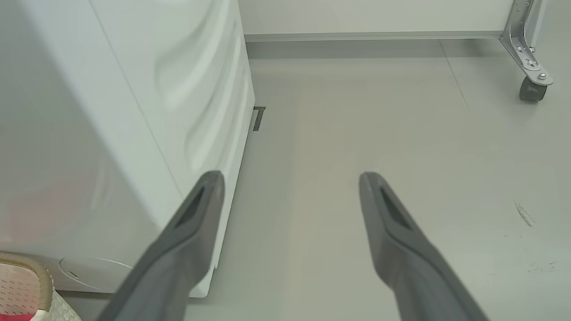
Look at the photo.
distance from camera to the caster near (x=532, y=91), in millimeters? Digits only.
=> 740
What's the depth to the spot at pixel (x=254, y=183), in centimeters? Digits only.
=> 65.9
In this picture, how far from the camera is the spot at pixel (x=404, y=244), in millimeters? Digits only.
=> 84
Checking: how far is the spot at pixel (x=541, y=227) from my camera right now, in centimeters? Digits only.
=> 54.6
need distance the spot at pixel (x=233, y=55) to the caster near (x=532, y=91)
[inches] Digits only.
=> 24.9
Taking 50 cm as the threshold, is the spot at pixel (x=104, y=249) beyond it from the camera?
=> Nope
